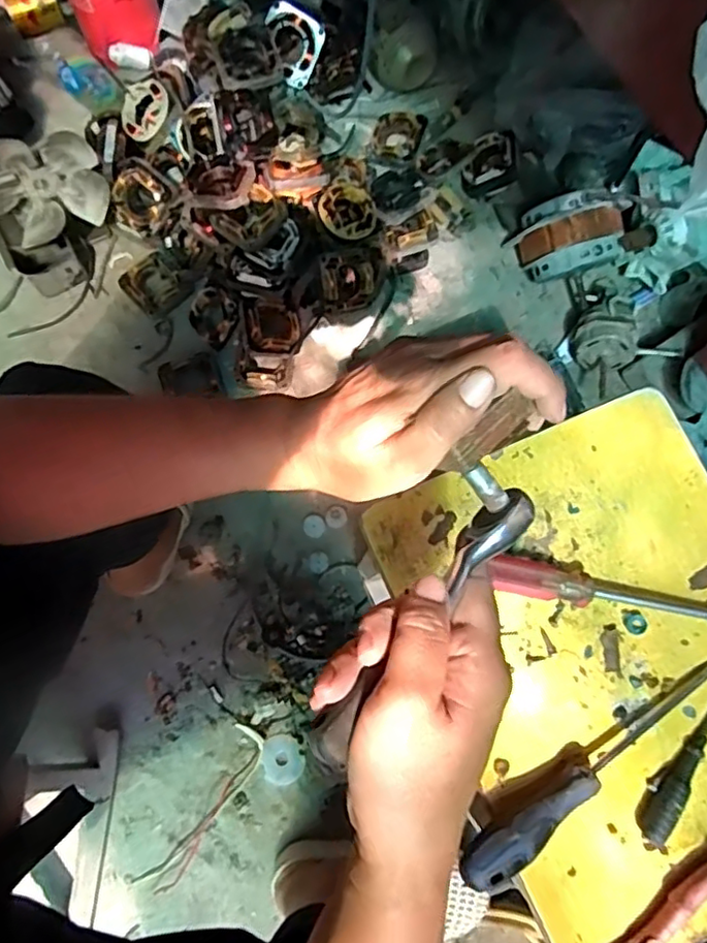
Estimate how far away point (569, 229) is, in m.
0.85
